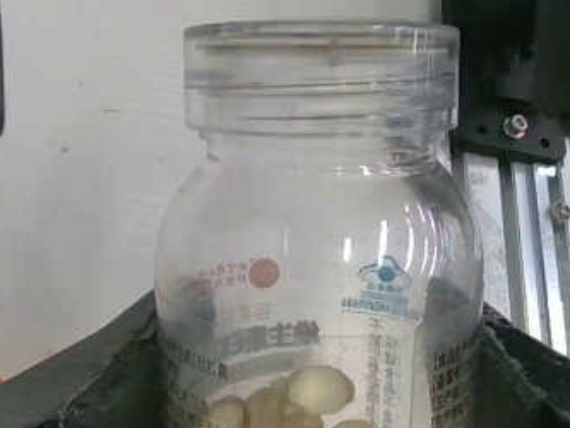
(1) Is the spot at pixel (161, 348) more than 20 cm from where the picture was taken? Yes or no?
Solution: No.
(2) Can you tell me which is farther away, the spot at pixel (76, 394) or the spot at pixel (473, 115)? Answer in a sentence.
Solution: The spot at pixel (473, 115) lies farther out.
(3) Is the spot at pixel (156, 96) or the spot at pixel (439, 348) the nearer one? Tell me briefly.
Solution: The spot at pixel (439, 348), by the look of it.
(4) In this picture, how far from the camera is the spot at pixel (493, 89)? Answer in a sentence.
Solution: It's 37.3 cm away.
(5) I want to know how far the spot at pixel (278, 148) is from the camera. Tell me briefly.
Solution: 8.7 cm, roughly.
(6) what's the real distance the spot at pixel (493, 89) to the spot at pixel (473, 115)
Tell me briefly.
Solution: Approximately 2.1 cm.
